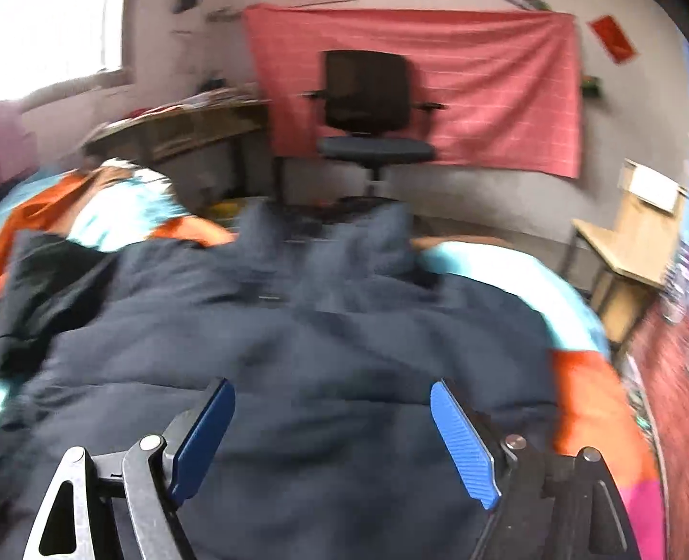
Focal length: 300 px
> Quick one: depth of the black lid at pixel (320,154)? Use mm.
Black lid not visible
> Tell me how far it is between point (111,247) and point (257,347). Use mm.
About 370 mm
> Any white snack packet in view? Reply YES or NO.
NO
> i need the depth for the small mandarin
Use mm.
Small mandarin not found
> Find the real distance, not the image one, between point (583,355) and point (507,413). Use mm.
About 175 mm
